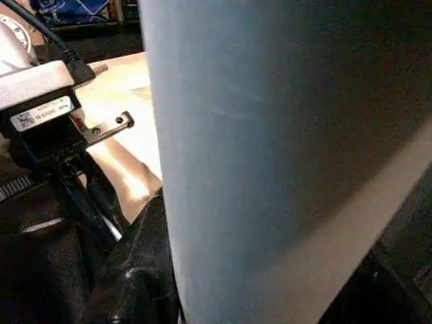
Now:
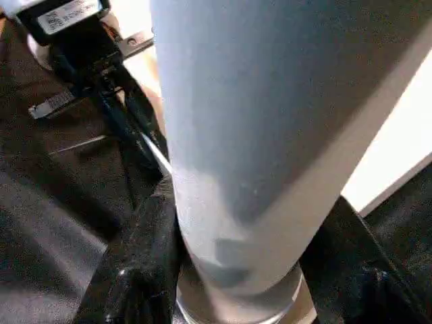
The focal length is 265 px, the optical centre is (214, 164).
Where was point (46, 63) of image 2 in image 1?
[2, 150]
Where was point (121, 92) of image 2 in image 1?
[83, 176]
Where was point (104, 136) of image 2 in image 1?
[60, 220]
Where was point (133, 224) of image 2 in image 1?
on the gripper
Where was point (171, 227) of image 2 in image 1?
on the gripper
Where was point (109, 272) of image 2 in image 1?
on the gripper
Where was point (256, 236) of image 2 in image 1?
out of view
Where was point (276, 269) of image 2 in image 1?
out of view
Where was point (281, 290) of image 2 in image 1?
out of view
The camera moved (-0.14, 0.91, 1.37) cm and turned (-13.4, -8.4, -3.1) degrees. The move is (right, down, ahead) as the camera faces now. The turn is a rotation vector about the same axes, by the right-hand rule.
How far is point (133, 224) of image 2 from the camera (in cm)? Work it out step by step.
Match in image 1: it moves with the camera, so can't triangulate
Depth by eye ≈ 7.4 cm
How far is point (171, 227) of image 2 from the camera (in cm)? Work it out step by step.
Match in image 1: it moves with the camera, so can't triangulate
Depth by eye ≈ 7.8 cm
